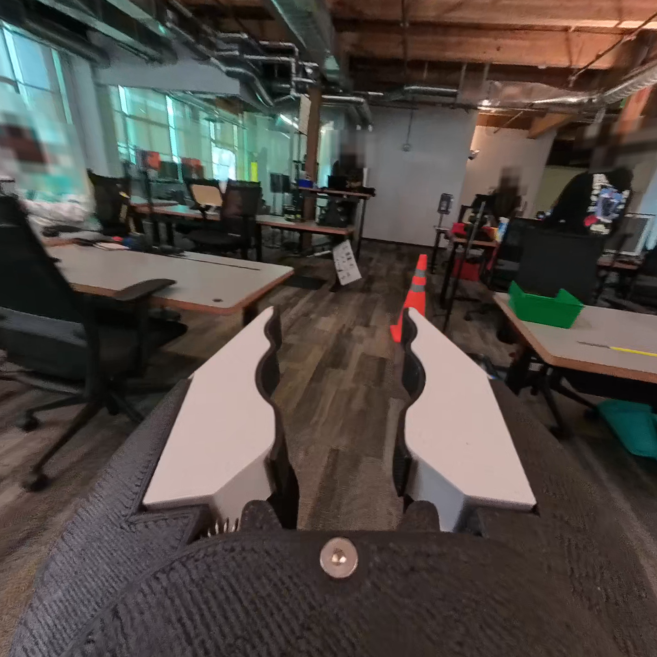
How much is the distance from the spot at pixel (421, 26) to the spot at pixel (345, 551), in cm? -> About 677.2 centimeters
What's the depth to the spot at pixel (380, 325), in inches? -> About 113.6 inches
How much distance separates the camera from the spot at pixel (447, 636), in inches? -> About 1.6 inches
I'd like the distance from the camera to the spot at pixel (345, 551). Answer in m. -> About 0.051 meters
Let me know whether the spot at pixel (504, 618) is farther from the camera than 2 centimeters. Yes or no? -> Yes
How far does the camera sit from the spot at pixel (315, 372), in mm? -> About 2080 millimeters
